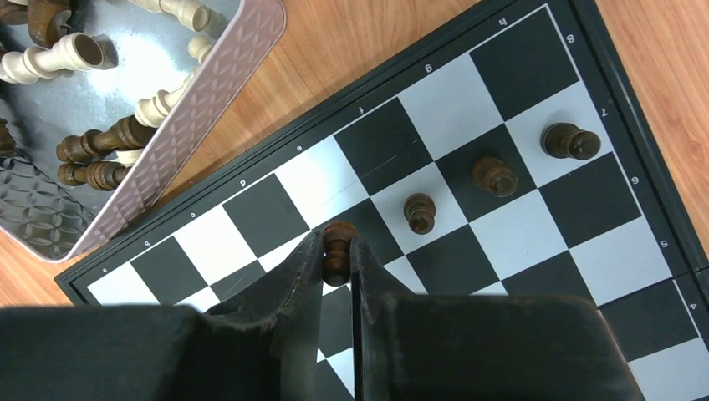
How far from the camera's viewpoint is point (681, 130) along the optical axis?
173 millimetres

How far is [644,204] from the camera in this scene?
0.164m

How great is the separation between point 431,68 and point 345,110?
43 millimetres

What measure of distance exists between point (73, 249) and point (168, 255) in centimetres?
4.4

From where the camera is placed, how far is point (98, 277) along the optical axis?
21.3 centimetres

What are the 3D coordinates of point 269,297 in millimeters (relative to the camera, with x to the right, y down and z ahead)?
(-18, 22, 81)

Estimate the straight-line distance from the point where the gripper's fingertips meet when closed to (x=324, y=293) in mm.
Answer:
58

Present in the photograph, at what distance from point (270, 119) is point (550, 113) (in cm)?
13.8

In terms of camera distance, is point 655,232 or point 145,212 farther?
point 145,212

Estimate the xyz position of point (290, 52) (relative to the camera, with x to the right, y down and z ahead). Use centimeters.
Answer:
(-3.1, -7.6, 18.6)

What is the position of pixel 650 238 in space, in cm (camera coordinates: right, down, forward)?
(14.2, 1.9, 16.8)

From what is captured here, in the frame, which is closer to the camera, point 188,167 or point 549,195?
point 549,195

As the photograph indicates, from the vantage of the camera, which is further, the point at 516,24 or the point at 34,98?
the point at 34,98

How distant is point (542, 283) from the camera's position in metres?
0.180

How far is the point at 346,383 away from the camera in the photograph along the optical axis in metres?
0.210

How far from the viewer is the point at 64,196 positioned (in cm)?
21.6

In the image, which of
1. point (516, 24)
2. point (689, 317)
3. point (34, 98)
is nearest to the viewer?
point (516, 24)

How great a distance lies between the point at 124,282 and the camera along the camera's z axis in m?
0.212

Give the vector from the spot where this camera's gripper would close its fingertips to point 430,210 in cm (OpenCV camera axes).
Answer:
(4.1, -1.3, 1.1)

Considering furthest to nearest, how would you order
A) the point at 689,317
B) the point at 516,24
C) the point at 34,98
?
the point at 34,98, the point at 689,317, the point at 516,24

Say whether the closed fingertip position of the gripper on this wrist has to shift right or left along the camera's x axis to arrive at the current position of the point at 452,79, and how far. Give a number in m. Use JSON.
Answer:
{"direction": "right", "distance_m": 0.052}

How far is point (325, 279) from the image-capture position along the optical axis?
0.135 meters

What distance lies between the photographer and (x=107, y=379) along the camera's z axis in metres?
0.030

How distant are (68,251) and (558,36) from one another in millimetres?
261

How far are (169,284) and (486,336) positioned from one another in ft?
0.706

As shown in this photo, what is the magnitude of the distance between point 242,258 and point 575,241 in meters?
0.170

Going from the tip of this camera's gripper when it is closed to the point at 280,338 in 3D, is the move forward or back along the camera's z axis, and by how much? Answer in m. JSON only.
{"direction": "back", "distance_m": 0.086}
